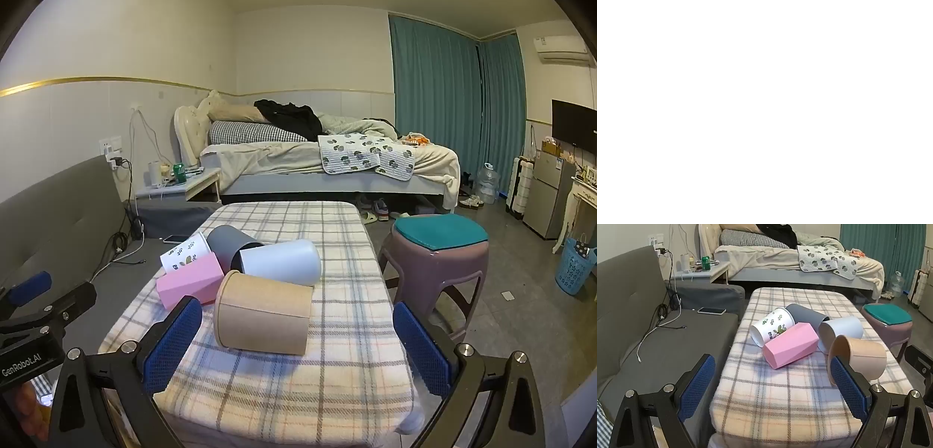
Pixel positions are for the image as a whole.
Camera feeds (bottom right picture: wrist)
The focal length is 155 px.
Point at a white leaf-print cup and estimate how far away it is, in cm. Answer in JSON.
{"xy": [772, 325], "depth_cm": 31.9}
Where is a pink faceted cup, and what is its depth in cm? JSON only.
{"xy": [790, 345], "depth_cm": 26.8}
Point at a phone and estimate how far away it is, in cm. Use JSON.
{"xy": [711, 310], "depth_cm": 86.7}
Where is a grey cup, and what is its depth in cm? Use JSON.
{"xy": [807, 313], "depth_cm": 33.9}
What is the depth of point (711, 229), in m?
1.421
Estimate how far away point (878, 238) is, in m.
2.578
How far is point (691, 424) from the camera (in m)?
0.318
